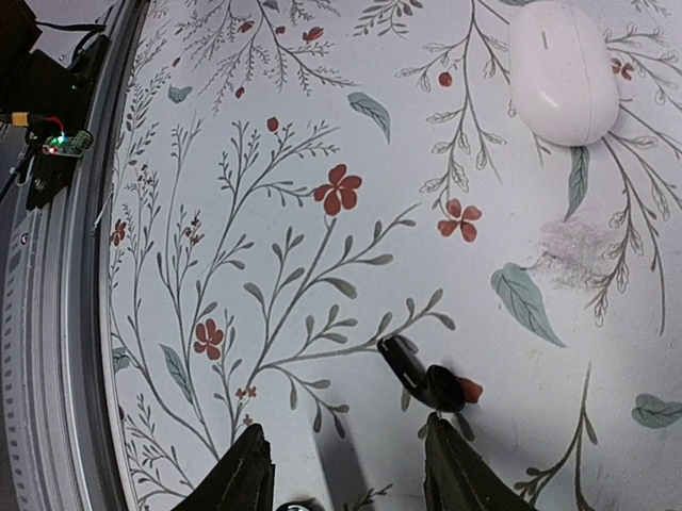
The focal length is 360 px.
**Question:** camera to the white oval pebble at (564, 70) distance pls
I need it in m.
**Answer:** 0.092

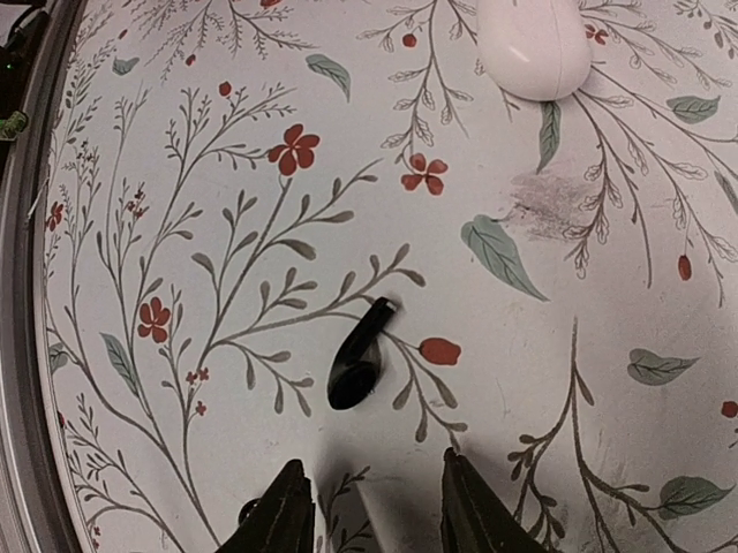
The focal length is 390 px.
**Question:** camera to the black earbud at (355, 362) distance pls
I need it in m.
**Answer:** 0.107

